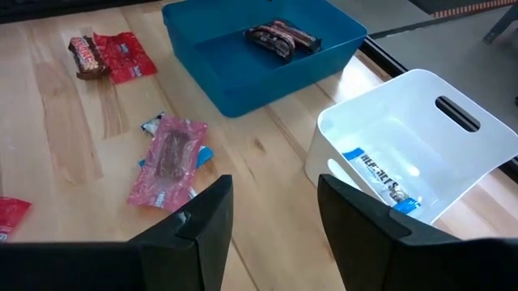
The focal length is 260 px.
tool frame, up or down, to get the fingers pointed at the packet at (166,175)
Shift down.

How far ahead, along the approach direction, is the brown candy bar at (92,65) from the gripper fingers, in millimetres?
Something like 268mm.

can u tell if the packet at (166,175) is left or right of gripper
My answer: left.

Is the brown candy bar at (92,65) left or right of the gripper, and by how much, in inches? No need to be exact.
I'd say 9in left.

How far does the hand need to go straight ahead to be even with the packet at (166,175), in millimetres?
About 148mm along the axis.

